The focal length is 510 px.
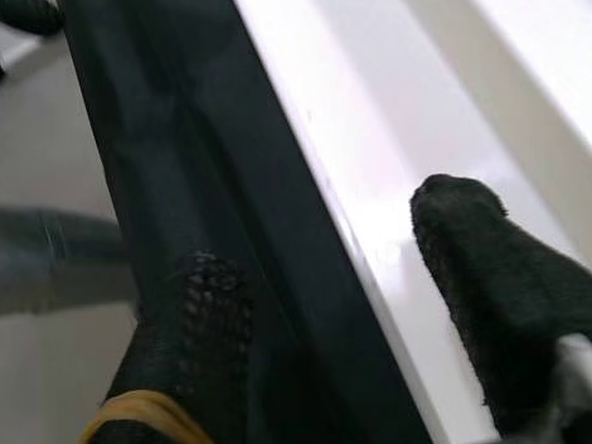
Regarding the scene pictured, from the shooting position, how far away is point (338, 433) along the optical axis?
13.9 cm

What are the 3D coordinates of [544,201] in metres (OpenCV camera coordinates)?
(0.068, -0.006, 0.142)

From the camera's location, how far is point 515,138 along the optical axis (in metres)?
0.152

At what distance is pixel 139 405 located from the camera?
0.060m

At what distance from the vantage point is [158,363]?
65 mm

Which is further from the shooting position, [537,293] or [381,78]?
[381,78]

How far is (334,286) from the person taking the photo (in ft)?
0.501

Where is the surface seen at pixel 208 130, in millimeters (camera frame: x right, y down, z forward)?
(-32, -34, 188)

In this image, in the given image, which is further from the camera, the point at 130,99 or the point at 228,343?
the point at 130,99

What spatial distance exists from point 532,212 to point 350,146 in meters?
0.057

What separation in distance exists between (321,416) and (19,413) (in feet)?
2.672

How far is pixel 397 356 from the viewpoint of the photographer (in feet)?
0.459

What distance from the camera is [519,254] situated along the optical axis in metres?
0.069

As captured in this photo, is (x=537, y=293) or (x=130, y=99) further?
(x=130, y=99)

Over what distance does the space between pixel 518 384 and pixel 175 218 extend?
134 millimetres

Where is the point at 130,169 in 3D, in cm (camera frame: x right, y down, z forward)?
(-6.2, -2.0, 19.0)

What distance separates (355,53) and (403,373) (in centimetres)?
10.8

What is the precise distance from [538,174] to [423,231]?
0.074m

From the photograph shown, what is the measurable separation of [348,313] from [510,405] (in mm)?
83

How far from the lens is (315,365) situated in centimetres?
14.4

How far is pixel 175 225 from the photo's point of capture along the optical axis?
0.577 feet
